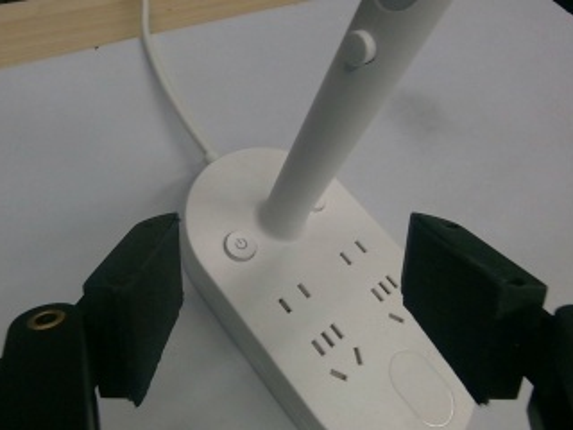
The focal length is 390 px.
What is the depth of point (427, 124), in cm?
32.7
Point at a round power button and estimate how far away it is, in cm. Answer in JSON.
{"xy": [240, 246], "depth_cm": 19.1}
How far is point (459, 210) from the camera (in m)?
0.284
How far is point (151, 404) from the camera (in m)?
0.176
